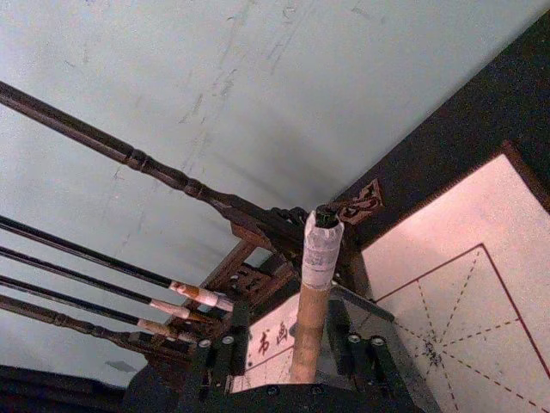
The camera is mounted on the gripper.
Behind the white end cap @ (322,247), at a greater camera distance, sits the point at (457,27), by 11.6 cm.
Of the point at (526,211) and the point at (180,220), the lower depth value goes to the point at (526,211).
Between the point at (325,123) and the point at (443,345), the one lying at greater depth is the point at (325,123).
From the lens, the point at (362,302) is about 23.2 cm away.
